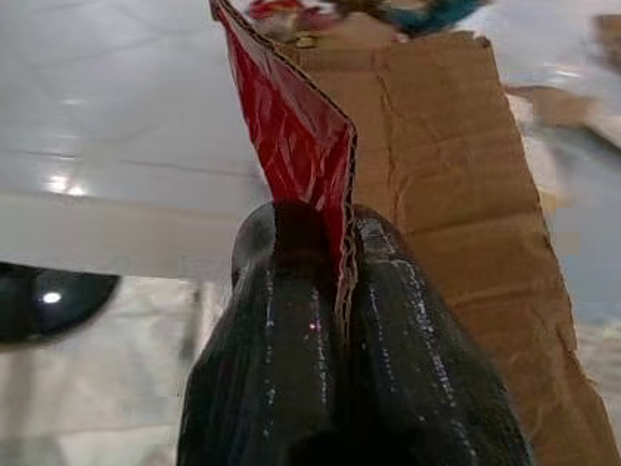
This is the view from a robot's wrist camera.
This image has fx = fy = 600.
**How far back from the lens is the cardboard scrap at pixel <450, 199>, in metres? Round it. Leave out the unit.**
0.13

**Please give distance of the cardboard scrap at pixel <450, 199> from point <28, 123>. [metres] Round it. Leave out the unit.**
0.27

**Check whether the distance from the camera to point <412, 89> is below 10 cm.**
no

